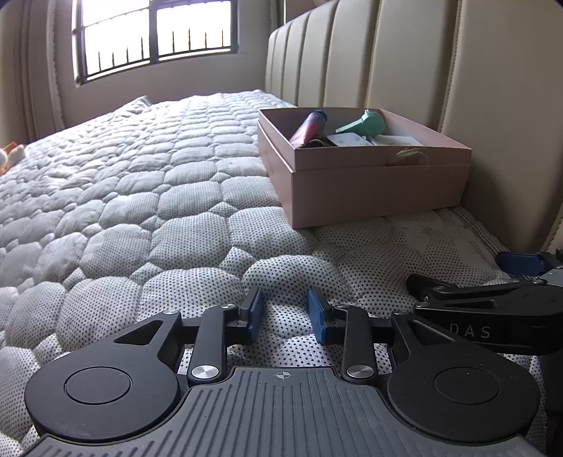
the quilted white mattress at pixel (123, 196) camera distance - 27.7 cm.
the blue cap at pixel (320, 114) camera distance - 32.8 cm.
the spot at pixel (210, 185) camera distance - 28.8 cm.
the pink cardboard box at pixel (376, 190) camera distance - 21.8 cm.
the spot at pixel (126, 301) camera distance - 15.0 cm.
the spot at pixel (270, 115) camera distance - 33.9 cm.
